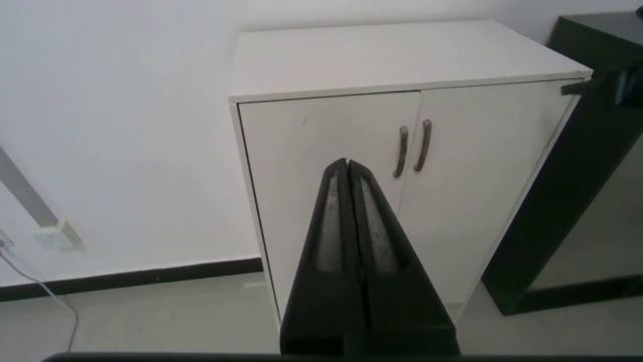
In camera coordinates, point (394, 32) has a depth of 26.8 in.
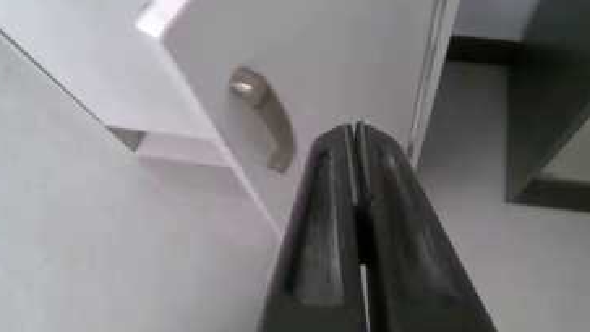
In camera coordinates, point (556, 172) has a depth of 32.4 in.
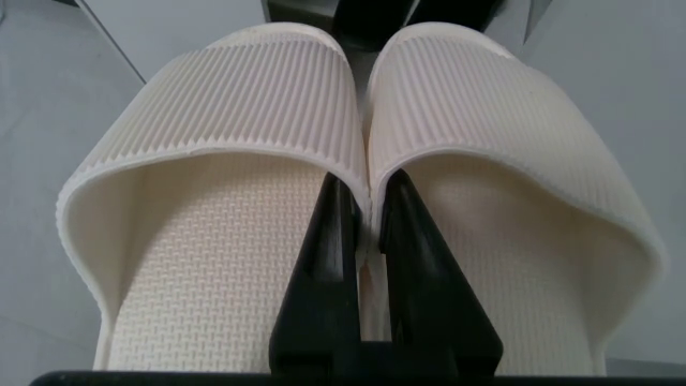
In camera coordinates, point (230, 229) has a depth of 5.6 in.
